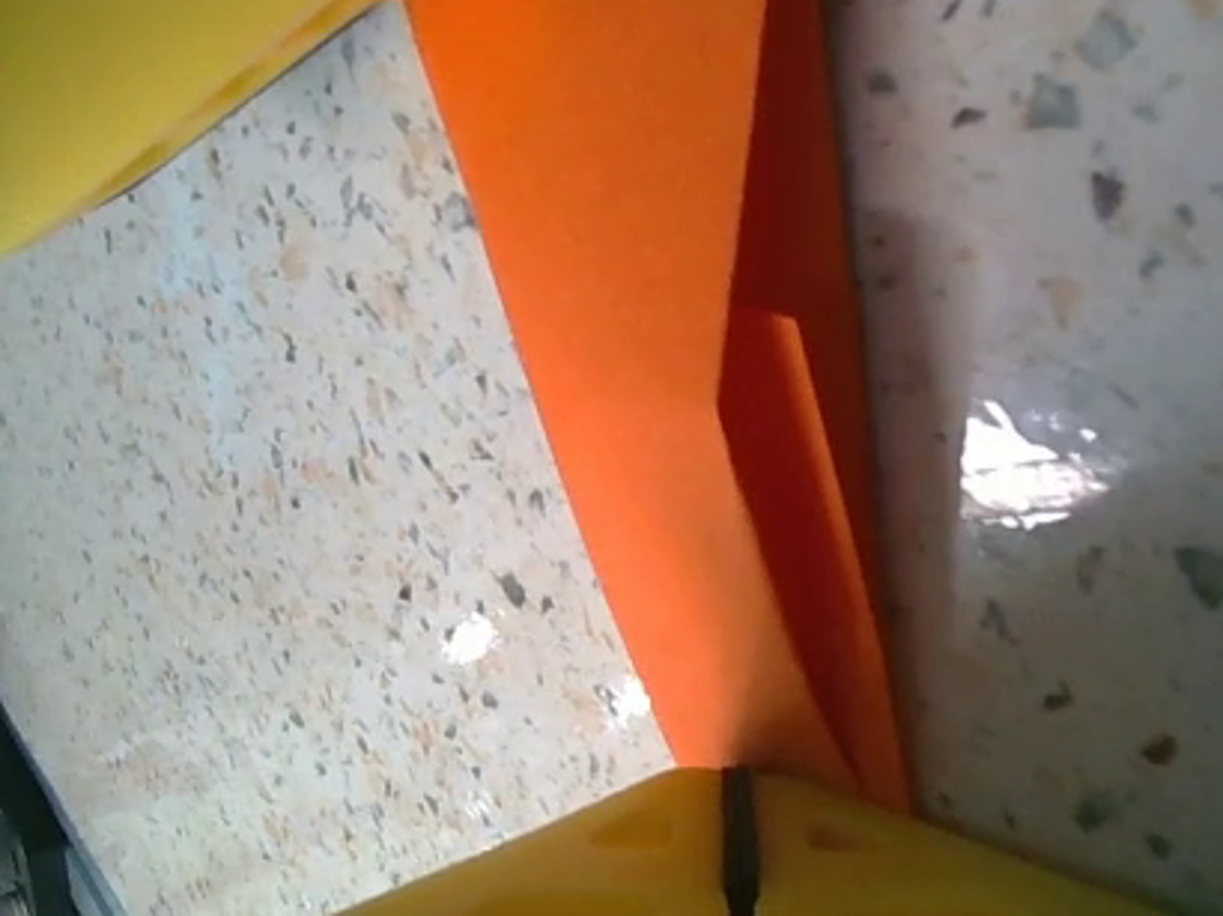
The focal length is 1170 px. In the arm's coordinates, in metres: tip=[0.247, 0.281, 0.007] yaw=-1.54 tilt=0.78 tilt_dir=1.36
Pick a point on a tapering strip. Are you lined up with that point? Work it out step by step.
Tapering strip: at (663, 180)
Where the gripper would land, going straight down: (768, 814)
Gap right in the image ≈ -0.005 m
Gap up in the image ≈ 0.051 m
Image right, in the arm's axes = (cos(yaw), sin(yaw)) = (cos(-1.54), sin(-1.54)) = (0.031, -1.000)
Image up, in the arm's axes = (-sin(yaw), cos(yaw)) = (1.000, 0.031)
Move = gap right * image right + gap up * image up = -0.005 * (0.031, -1.000) + 0.051 * (1.000, 0.031) = (0.051, 0.007) m
Target = tip + move = (0.247, 0.281) + (0.051, 0.007) = (0.298, 0.288) m
Length of the move = sqrt(0.051^2 + 0.007^2) = 0.051 m
Lined up (within 0.02 m)? 0.051 >= 0.02, so no
